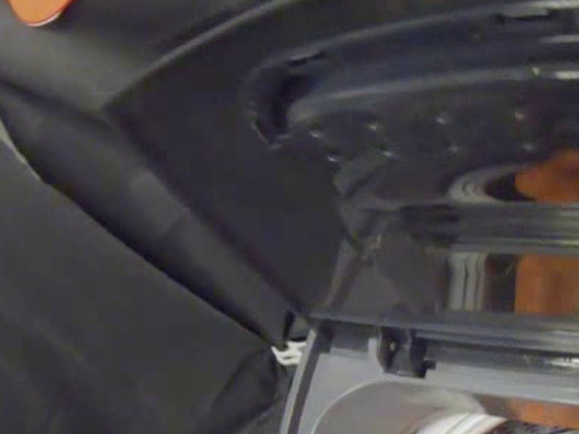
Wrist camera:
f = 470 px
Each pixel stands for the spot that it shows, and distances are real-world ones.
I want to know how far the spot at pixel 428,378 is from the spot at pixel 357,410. Approximately 2.2 in
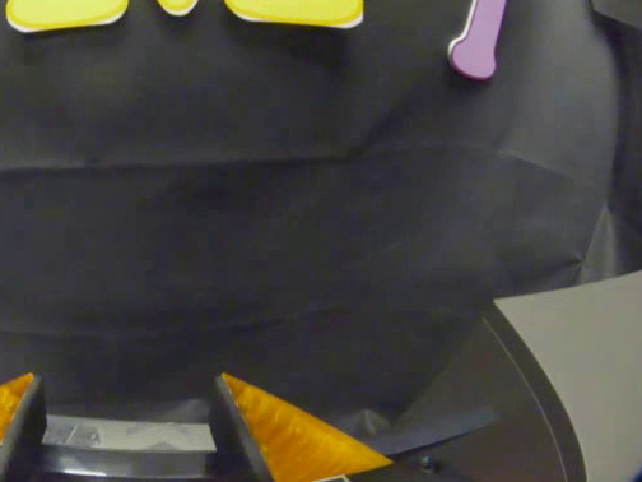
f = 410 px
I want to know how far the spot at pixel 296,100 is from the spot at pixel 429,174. Approximately 10.4 in
